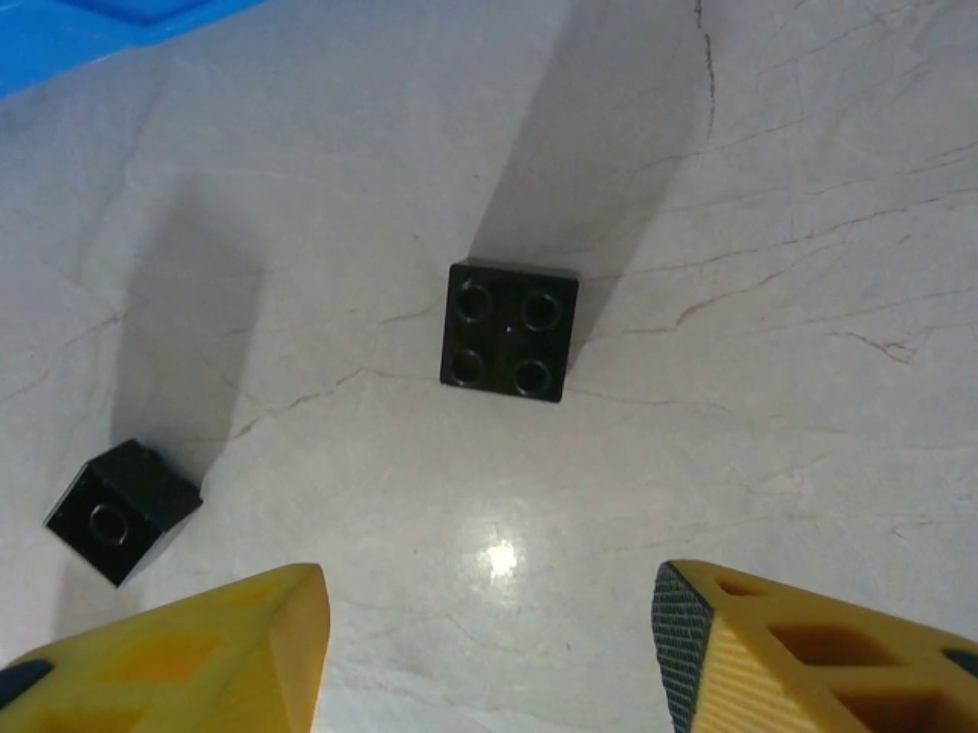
In a mirrored, selfie-style preview of this shot, which way from the square black lego at [512, 329] is the smaller black lego at [119, 512]: left or right?
Answer:
Right.
To hold on to the smaller black lego at [119, 512] with a single half-width crop, which side should I cut away, right or left?
Answer:
Right.
